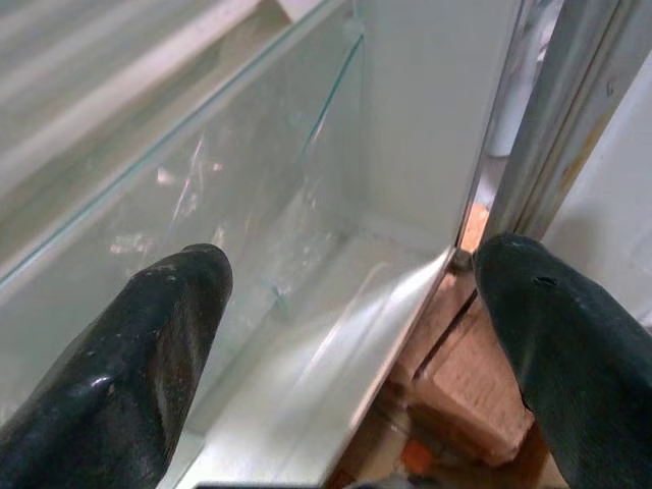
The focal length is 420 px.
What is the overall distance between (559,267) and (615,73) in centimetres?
18.6

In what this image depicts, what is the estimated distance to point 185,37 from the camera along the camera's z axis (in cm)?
13.7

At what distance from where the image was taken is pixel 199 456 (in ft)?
0.929

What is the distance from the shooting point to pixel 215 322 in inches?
3.70

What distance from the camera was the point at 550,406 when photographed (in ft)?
0.240

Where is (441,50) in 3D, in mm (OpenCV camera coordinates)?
(65, -114, 241)

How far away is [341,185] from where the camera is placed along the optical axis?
0.326 metres

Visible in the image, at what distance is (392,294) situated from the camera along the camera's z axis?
1.149ft

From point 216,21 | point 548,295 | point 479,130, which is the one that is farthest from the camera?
point 479,130

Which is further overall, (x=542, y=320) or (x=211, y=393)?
(x=211, y=393)

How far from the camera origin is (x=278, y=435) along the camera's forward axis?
0.961 ft

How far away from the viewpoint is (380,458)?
512 millimetres

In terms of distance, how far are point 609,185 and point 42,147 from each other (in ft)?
0.951

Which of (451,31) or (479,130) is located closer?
(451,31)

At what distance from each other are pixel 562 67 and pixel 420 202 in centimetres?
15.4

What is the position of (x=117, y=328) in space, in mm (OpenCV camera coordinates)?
(-32, 13, 62)

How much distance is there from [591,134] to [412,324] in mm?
185

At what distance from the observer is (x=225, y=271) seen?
9.9cm

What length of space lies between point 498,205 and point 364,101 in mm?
133

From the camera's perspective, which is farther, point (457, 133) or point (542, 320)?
point (457, 133)

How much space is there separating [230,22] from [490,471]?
1.692ft

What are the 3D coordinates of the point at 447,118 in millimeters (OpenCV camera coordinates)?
(78, -84, 275)

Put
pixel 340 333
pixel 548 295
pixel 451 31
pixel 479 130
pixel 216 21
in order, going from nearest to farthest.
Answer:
pixel 548 295 → pixel 216 21 → pixel 451 31 → pixel 479 130 → pixel 340 333
